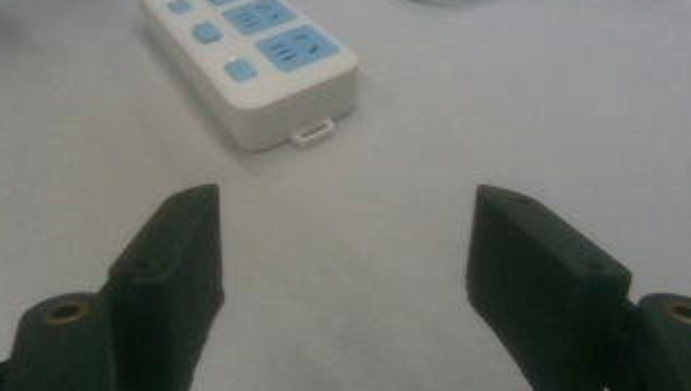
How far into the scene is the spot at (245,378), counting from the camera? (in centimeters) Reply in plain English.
Measured from the camera, the spot at (245,378) is 16.8 centimeters away.
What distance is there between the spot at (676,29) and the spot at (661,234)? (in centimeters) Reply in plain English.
distance from the spot at (676,29) to the spot at (661,234) is roughly 17.2 centimeters
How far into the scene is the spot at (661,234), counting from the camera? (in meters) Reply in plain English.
The depth of the spot at (661,234) is 0.211 meters.
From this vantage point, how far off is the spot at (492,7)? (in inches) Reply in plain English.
Looking through the camera, the spot at (492,7) is about 13.1 inches away.
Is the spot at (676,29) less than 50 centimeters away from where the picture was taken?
yes
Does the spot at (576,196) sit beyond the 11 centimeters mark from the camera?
yes
